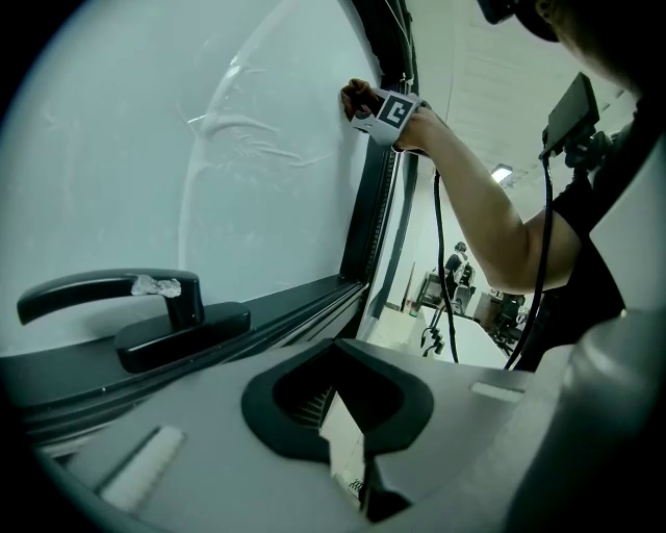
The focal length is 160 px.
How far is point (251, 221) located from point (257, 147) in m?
0.086m
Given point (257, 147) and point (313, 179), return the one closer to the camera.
point (257, 147)
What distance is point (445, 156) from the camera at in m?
0.164m
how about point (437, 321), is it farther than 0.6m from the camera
yes
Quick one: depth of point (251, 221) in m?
0.171m
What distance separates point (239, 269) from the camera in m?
0.174m
